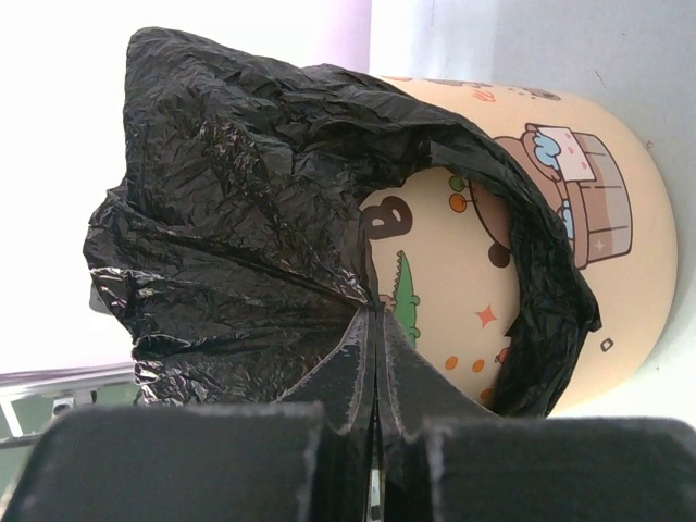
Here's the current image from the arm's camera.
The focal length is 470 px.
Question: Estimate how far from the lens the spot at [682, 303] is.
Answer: 232 millimeters.

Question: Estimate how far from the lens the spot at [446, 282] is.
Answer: 173 millimeters.

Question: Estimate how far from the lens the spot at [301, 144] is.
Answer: 165 millimeters.

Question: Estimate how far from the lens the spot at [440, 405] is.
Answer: 76 millimeters.

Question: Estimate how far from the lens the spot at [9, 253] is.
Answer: 819 millimeters.

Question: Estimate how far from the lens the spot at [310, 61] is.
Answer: 786 millimeters.

